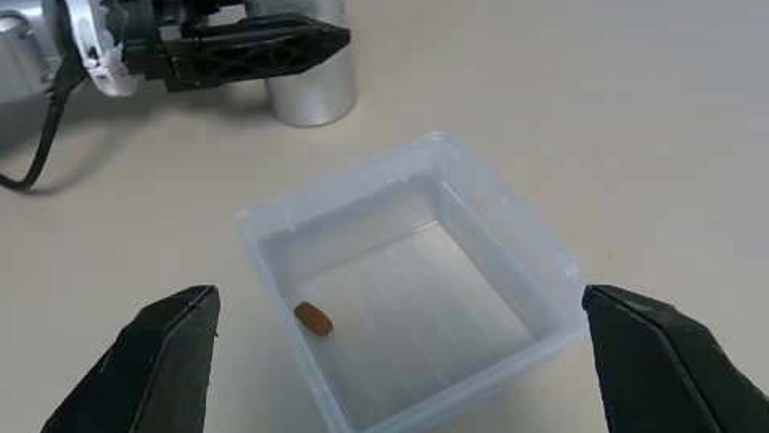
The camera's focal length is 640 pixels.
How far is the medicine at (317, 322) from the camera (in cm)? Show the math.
True span ≈ 2.0 cm
Edges: (298, 306), (329, 332)
Apparent span = √((329 - 298)² + (332 - 306)²) = 40 px
Depth = focal length · true span / apparent span = 640 · 2.0 / 40 = 32.0 cm
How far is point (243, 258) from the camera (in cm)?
33.5
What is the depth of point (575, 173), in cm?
34.4
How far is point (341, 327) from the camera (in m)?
0.30
